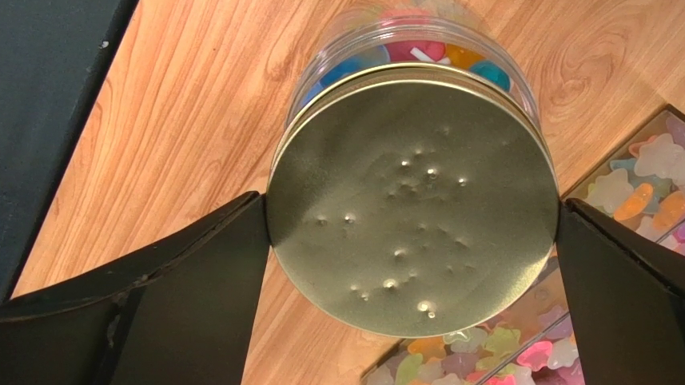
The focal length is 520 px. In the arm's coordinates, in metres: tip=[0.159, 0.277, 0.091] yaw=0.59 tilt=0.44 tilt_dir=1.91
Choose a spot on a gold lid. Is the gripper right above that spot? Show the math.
Gold lid: at (416, 151)
Spot straight below the gripper: (414, 207)
Error right in the image ≈ -0.001 m
Error up in the image ≈ 0.022 m
Image right, in the arm's axes = (cos(yaw), sin(yaw)) = (cos(0.59), sin(0.59)) = (0.831, 0.556)
Image up, in the arm's axes = (-sin(yaw), cos(yaw)) = (-0.556, 0.831)
Move = error right * image right + error up * image up = -0.001 * (0.831, 0.556) + 0.022 * (-0.556, 0.831) = (-0.013, 0.018) m
New position = tip + move = (0.159, 0.277) + (-0.013, 0.018) = (0.146, 0.295) m
Distance to move = sqrt((-0.013)^2 + 0.018^2) = 0.022 m
Lined up (within 0.02 m)? 0.022 >= 0.02, so no
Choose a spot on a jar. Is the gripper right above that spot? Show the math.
Jar: at (373, 17)
Spot straight below the gripper: (414, 207)
Error right in the image ≈ -0.008 m
Error up in the image ≈ 0.045 m
Image right, in the arm's axes = (cos(yaw), sin(yaw)) = (cos(0.59), sin(0.59)) = (0.831, 0.556)
Image up, in the arm's axes = (-sin(yaw), cos(yaw)) = (-0.556, 0.831)
Move = error right * image right + error up * image up = -0.008 * (0.831, 0.556) + 0.045 * (-0.556, 0.831) = (-0.032, 0.033) m
New position = tip + move = (0.159, 0.277) + (-0.032, 0.033) = (0.127, 0.310) m
Distance to move = sqrt((-0.032)^2 + 0.033^2) = 0.046 m
Lined up (within 0.02 m)? 0.046 >= 0.02, so no
